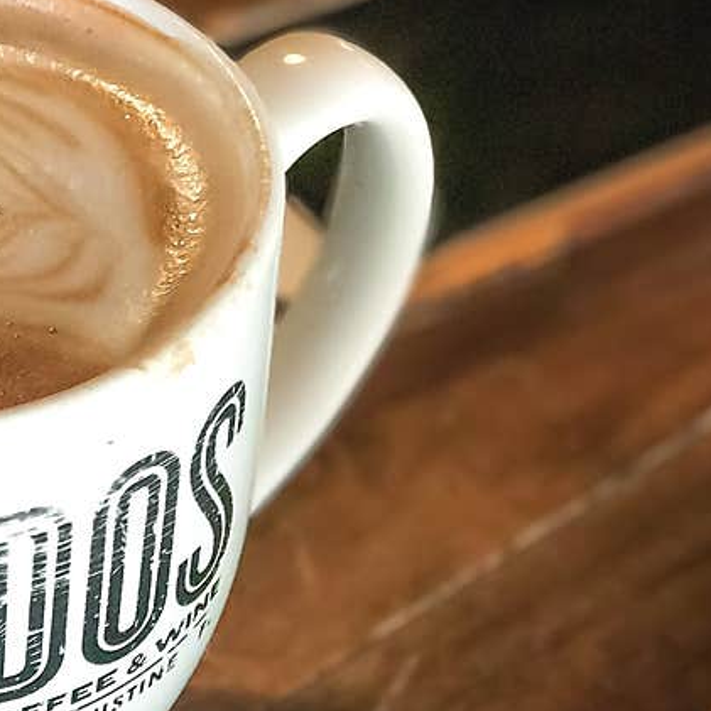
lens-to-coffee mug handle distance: 405 mm.
